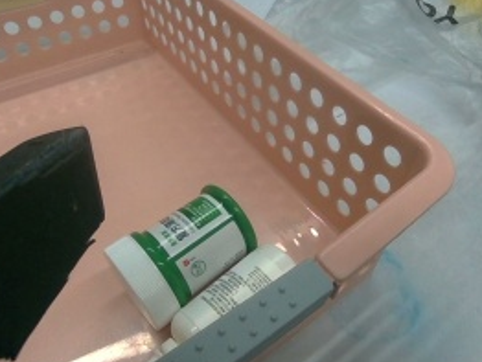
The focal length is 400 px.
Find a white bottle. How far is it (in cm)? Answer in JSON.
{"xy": [267, 261], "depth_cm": 16.6}
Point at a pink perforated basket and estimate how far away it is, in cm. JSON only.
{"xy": [138, 59], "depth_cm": 31.2}
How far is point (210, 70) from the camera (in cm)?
25.4
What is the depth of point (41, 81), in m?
0.29
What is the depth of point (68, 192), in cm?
7.4
